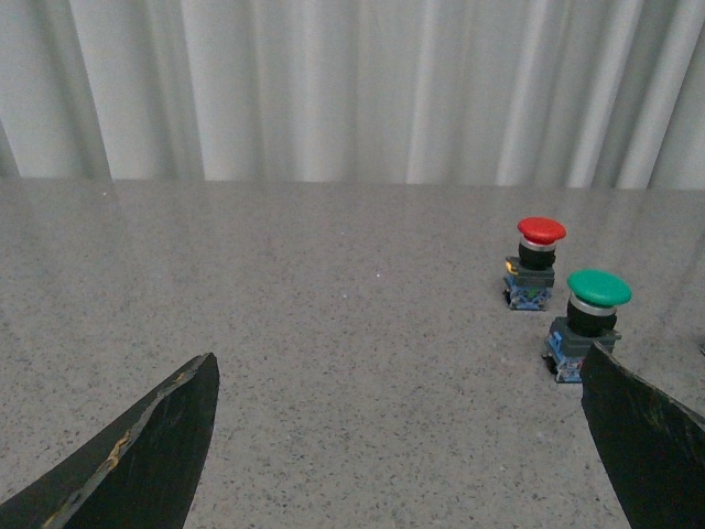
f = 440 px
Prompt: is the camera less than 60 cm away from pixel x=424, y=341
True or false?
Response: True

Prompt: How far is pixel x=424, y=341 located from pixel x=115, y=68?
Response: 58.5 cm

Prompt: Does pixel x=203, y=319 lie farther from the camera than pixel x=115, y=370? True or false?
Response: True

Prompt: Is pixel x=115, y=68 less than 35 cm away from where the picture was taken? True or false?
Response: False

